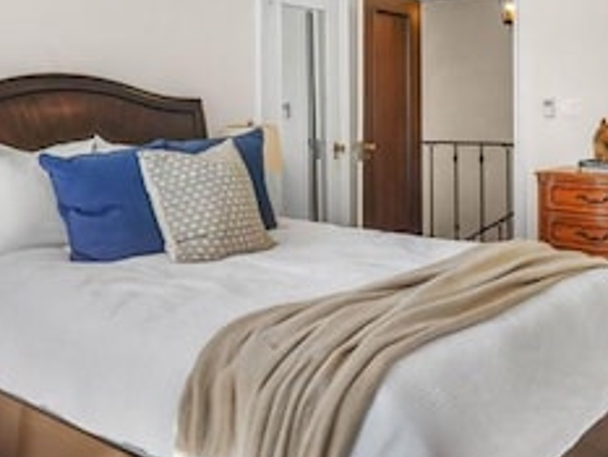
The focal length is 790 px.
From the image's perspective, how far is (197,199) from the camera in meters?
2.88

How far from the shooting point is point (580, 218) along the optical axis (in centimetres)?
465

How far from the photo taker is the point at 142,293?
2.34 meters

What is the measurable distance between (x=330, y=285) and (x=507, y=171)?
16.9 feet

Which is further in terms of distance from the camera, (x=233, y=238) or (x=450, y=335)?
(x=233, y=238)

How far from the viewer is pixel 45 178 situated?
301 cm

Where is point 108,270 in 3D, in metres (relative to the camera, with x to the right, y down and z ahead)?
(-0.65, 0.13, 2.63)

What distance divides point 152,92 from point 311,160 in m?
1.46

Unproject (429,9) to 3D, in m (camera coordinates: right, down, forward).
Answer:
(1.17, -2.06, 7.25)

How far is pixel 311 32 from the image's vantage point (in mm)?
5119

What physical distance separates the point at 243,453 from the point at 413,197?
14.5ft

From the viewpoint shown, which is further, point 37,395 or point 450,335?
point 37,395

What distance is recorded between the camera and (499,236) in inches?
288

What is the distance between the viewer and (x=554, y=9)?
503 cm

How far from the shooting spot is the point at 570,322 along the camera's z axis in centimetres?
227

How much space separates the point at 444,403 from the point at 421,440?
4.6 inches

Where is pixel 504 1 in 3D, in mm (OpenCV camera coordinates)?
(1818, -2073, 7060)

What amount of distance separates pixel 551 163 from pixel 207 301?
3.54m

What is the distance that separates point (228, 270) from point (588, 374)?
1.12 m

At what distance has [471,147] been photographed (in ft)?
23.9

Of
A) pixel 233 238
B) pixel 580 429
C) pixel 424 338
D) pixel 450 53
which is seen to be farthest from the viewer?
pixel 450 53

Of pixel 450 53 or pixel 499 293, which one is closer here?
pixel 499 293

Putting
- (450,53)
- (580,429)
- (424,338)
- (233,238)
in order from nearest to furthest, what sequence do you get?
(424,338) → (580,429) → (233,238) → (450,53)
